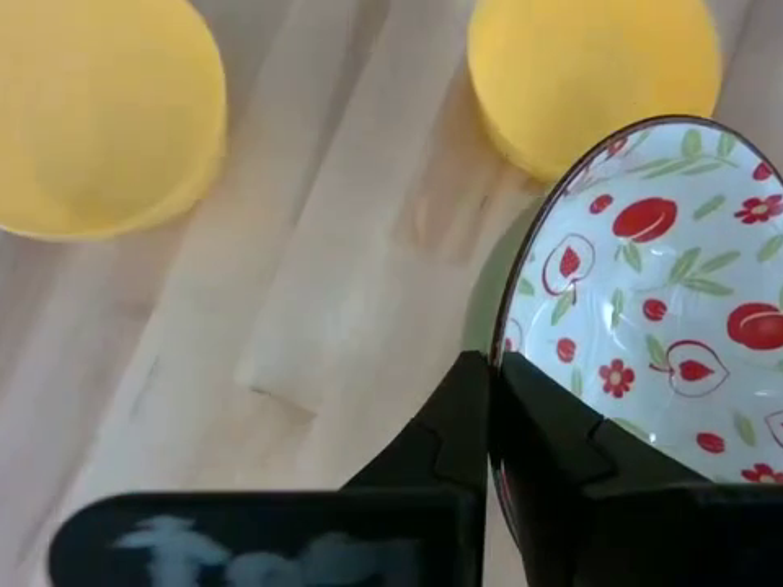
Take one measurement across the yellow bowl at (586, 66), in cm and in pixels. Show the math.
True span ~ 11.4 cm
Edges: (475, 90), (718, 90)
Span in pixels = 718 - 475 = 243 px
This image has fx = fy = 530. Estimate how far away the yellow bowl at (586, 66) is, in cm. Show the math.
Depth = focal length * true span / span in pixels = 530 * 11.4 / 243 = 24.9 cm
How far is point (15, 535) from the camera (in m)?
0.237
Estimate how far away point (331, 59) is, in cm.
26.9
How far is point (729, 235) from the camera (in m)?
0.154
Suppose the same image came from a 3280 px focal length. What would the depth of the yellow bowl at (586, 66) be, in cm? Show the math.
Depth = focal length * true span / span in pixels = 3280 * 11.4 / 243 = 153.9 cm
